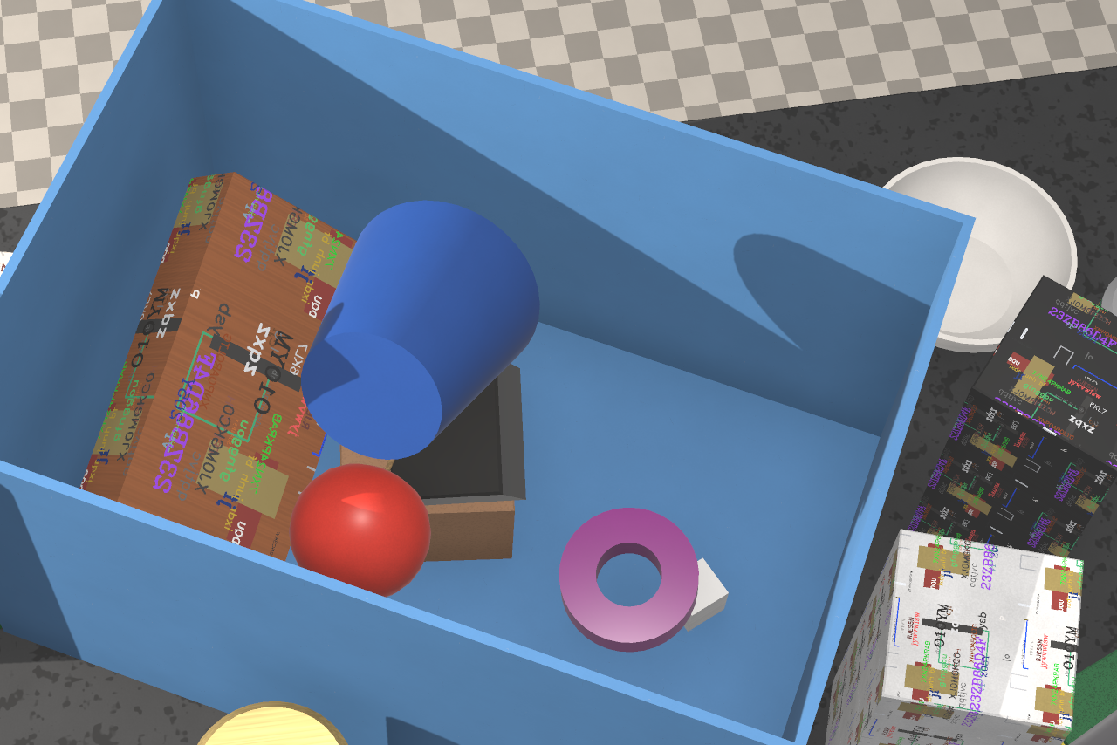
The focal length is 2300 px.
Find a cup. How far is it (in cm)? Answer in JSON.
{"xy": [417, 327], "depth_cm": 94.2}
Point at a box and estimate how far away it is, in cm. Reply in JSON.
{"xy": [1032, 432], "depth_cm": 100.3}
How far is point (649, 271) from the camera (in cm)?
113.2
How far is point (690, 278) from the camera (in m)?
1.124
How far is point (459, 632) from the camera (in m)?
0.906
